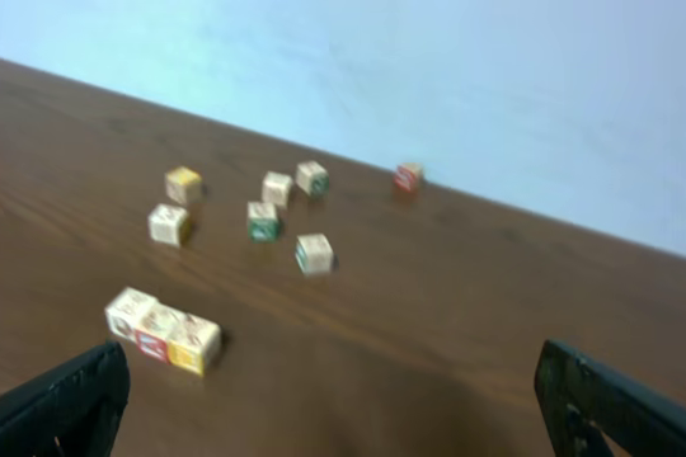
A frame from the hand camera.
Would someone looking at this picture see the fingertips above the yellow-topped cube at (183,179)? No.
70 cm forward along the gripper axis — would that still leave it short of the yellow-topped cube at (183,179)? no
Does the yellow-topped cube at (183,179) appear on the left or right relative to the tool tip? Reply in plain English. I'm going with left.
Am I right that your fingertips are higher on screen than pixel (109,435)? Yes.
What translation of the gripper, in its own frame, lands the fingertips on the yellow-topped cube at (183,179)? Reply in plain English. It's 17.3 cm left, 8.3 cm down and 40.2 cm forward.
